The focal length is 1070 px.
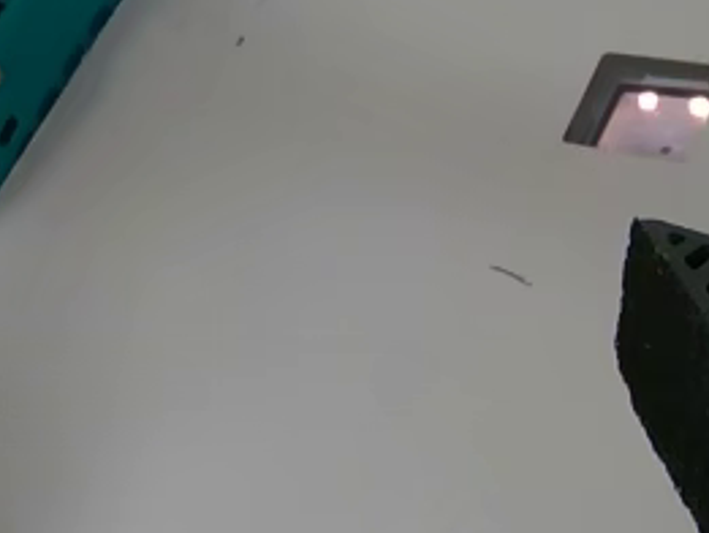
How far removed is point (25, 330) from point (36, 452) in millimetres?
81

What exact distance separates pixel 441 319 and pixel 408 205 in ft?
0.219

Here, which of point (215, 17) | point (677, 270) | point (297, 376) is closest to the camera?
point (677, 270)

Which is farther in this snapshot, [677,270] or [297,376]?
[297,376]

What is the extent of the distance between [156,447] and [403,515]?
14.2 centimetres

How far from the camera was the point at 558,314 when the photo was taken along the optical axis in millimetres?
450

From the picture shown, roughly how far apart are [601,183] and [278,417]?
0.180 m

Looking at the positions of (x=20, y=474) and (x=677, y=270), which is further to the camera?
(x=20, y=474)

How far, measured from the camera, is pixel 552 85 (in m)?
0.508

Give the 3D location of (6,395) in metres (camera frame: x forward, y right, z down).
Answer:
(0.585, -0.192, 0.071)

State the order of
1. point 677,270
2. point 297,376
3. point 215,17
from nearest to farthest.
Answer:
1. point 677,270
2. point 297,376
3. point 215,17

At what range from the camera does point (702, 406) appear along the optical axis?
0.093 metres

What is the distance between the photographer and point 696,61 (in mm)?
476

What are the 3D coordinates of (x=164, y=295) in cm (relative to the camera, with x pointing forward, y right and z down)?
(56.5, -10.1, 1.5)

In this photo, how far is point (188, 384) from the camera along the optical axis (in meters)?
0.527

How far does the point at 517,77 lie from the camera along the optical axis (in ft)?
1.709

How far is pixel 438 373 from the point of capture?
0.463 metres

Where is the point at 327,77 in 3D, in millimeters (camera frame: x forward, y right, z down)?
(584, -15, -103)

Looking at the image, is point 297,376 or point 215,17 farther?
point 215,17

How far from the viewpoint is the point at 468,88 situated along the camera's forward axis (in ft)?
1.743

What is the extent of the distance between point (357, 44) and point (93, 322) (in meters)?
0.209

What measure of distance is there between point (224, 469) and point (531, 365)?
0.498 ft

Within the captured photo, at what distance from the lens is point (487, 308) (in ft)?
1.532
